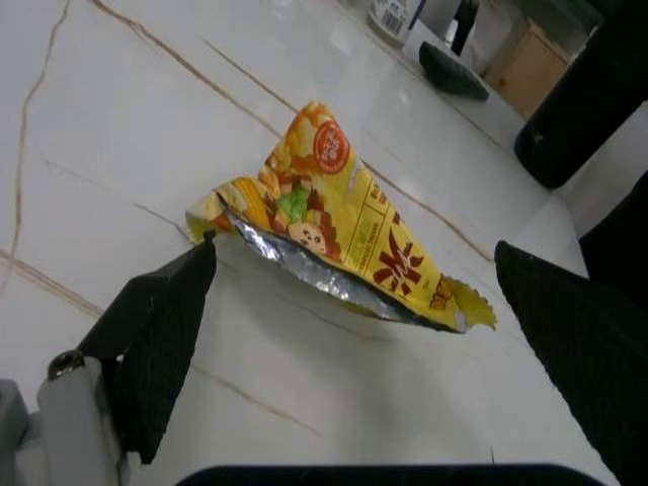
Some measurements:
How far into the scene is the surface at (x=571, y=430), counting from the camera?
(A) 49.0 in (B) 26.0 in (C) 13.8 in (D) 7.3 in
(D)
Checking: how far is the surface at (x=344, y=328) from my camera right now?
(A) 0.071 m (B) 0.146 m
(B)
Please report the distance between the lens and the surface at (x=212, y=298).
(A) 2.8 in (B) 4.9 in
(B)
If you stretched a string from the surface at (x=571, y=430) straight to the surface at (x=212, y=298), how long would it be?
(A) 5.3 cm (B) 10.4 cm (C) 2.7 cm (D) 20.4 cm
(D)
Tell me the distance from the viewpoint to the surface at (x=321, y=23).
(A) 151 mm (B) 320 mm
(B)
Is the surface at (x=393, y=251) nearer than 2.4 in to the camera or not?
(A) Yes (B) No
(B)
